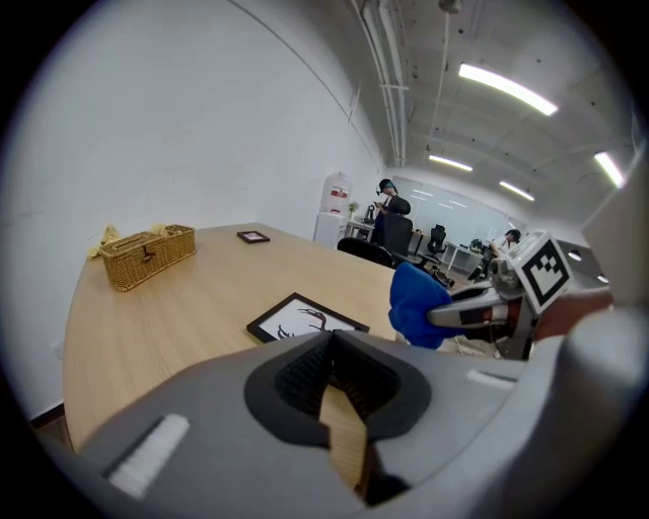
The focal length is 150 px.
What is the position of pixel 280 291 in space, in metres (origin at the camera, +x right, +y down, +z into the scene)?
(-0.119, 0.086, 0.389)

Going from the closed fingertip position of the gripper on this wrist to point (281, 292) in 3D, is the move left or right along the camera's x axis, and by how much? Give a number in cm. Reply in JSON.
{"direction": "left", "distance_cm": 12.3}

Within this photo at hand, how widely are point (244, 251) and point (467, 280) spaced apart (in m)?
4.854

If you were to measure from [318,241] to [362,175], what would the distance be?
1.759 metres

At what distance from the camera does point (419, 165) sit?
3601mm

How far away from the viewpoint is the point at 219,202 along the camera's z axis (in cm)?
74.8

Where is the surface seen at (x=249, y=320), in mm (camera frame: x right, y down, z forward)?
(-152, 124, 277)

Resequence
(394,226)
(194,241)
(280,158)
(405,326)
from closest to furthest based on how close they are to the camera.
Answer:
(405,326)
(194,241)
(280,158)
(394,226)

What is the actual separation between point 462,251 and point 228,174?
17.369 feet

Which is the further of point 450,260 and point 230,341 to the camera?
point 450,260

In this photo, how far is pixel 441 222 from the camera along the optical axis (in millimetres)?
3650

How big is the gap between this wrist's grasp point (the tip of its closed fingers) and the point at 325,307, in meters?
0.253

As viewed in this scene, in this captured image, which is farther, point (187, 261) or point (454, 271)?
point (454, 271)

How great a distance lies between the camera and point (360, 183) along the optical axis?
2683mm

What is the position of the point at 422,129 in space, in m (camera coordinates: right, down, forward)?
(2.274, -3.062, 2.589)

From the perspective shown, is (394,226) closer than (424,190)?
Yes

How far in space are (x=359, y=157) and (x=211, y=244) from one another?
2554 mm

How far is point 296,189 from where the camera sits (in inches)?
50.83

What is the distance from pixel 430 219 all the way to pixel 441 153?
1.833 metres

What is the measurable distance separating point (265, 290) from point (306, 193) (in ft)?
4.237

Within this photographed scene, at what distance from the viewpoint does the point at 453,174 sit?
3.240 meters

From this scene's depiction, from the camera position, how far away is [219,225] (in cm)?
80.0

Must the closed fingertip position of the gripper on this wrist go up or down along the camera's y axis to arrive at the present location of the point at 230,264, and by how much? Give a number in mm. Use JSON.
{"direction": "up", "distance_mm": 37}

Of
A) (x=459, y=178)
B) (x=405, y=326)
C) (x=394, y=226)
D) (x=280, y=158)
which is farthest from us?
(x=459, y=178)

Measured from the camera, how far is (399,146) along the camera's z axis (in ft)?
9.646

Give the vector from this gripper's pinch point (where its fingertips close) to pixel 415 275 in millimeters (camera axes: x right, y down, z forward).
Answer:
(120, -30, 90)

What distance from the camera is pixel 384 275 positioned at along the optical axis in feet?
2.031
